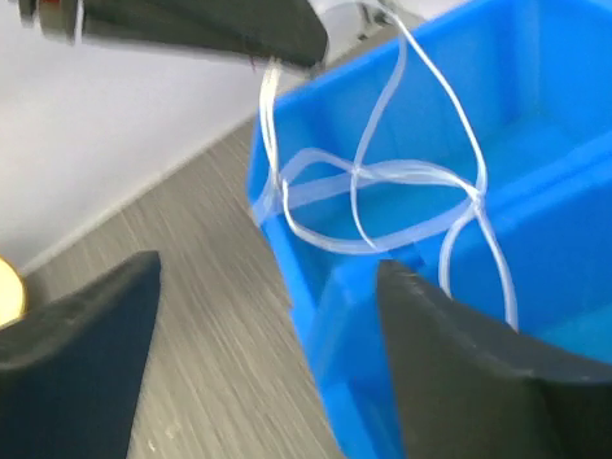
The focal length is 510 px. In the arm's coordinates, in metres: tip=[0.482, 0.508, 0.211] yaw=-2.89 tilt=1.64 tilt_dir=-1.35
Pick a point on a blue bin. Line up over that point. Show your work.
Blue bin: at (568, 77)
Going straight down, the gripper lands at: (363, 426)
Offset right in the picture ≈ 0.162 m
Offset up in the picture ≈ 0.196 m
Picture right, in the arm's axes = (cos(yaw), sin(yaw)) = (cos(-2.89), sin(-2.89)) = (-0.969, -0.249)
Picture up, in the arm's axes = (-sin(yaw), cos(yaw)) = (0.249, -0.969)
Move = offset right × picture right + offset up × picture up = 0.162 × (-0.969, -0.249) + 0.196 × (0.249, -0.969) = (-0.108, -0.230) m
Target = tip + move = (0.482, 0.508) + (-0.108, -0.230) = (0.374, 0.278) m
Length of the move = √((-0.108)² + (-0.230)²) = 0.254 m
Lined up before the move (within 0.02 m)? 0.254 ≥ 0.02, so no
